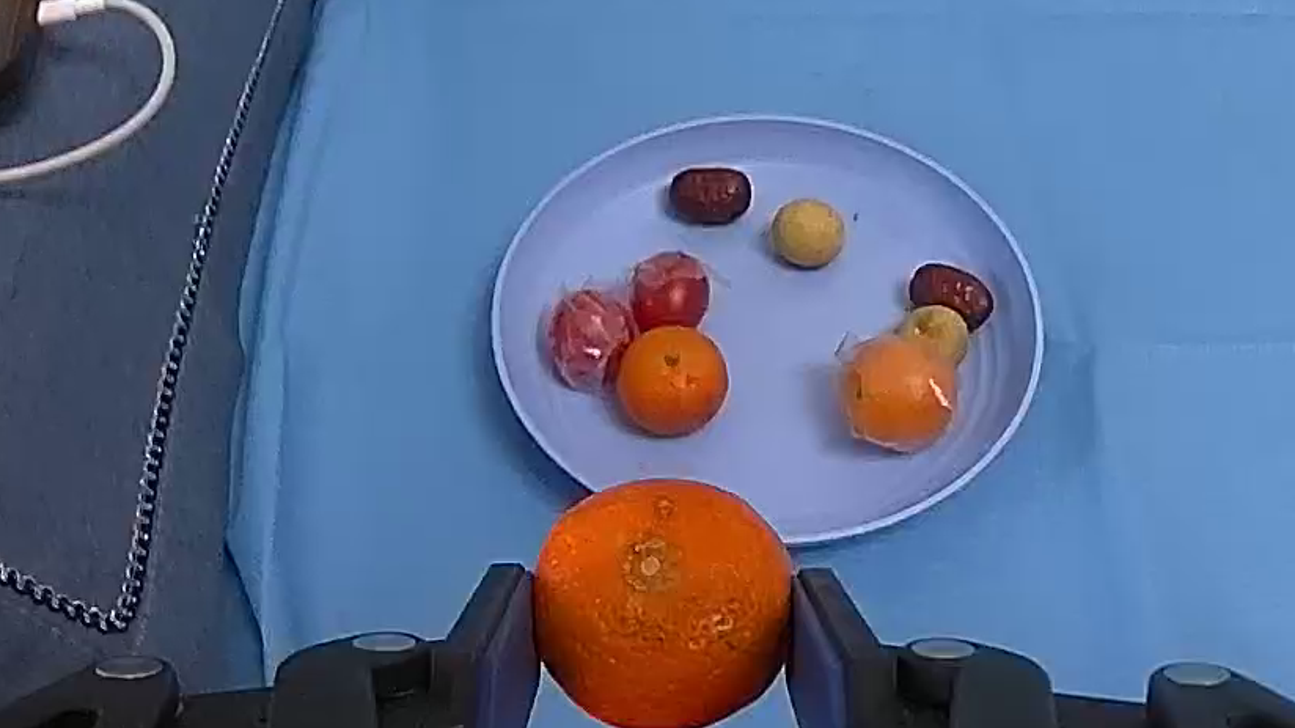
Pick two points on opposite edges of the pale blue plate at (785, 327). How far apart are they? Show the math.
Actual span ≈ 20.4 cm
Edges: (508, 249), (1031, 394)
Apparent span = √((1031 − 508)² + (394 − 249)²) = 543 px
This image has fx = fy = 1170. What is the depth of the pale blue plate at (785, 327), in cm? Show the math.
Distance = focal length × actual span ÷ apparent span = 1170 × 20.4 ÷ 543 = 44.0 cm
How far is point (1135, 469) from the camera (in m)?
0.401
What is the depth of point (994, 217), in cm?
44.9
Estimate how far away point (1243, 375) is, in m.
0.426
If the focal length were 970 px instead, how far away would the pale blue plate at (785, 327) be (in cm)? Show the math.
Distance = focal length × actual span ÷ apparent span = 970 × 20.4 ÷ 543 = 36.4 cm
